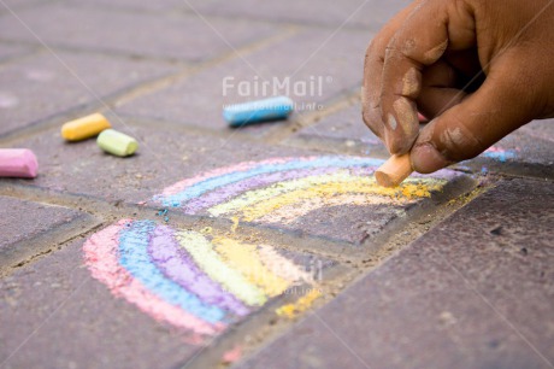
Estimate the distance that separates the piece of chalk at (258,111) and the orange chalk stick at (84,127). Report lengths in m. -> About 0.111m apart.
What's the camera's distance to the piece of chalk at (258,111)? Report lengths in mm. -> 717mm or so.
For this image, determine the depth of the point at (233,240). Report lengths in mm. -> Depth: 552mm.
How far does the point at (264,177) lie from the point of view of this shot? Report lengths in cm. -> About 62.3cm from the camera.
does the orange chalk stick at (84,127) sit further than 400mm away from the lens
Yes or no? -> yes
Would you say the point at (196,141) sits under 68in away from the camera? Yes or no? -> yes
